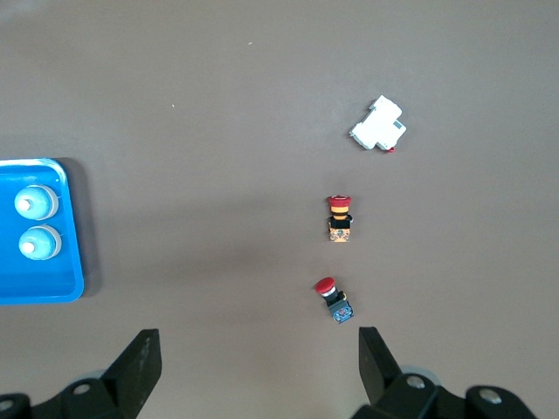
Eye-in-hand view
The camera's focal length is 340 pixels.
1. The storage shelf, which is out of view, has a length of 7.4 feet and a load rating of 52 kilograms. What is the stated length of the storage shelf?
7.4 feet
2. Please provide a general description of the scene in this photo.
The photo shows a plain grey-beige surface viewed from above, with a blue tray at the left edge. Small toy figures with red tops and a white toy-like object lie towards the right. Black gripper jaws are visible along the bottom edge.
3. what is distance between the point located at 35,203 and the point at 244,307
16.1 inches.
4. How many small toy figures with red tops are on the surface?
There are two small toy figures with red tops.
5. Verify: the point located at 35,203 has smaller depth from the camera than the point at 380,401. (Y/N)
N.
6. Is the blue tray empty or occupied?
Occupied
